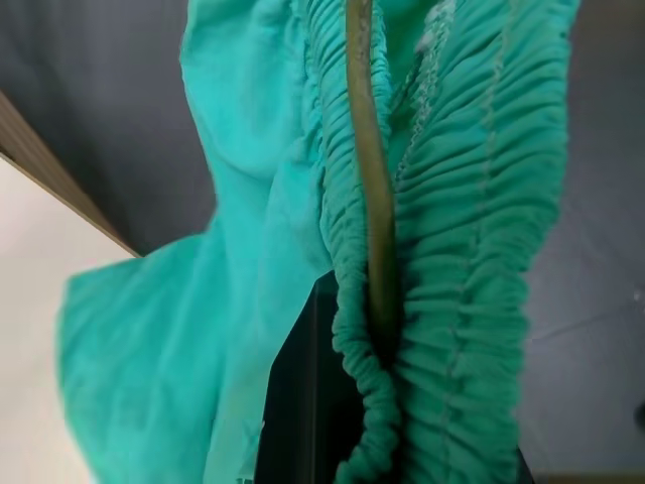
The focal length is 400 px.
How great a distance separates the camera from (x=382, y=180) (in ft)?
0.22

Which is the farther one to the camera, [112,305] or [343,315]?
[112,305]

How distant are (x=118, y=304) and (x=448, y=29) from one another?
0.740 ft

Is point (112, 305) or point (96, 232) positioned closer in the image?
point (112, 305)

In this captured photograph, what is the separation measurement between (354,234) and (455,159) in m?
0.02

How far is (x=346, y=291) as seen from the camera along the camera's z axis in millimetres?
64

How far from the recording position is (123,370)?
21.2 cm

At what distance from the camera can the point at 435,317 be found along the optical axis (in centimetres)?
6.1

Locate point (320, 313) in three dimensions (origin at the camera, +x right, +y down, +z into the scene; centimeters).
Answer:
(0.1, 1.1, 6.3)

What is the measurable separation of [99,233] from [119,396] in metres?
0.16

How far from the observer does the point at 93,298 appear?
0.783 ft

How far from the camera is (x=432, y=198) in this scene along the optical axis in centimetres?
6.4

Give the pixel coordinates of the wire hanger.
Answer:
[369, 172]

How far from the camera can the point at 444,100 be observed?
0.07 metres

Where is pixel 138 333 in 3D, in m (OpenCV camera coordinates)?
(-0.100, 0.051, 0.220)

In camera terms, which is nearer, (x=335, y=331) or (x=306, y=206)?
(x=335, y=331)

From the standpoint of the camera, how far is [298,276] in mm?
108
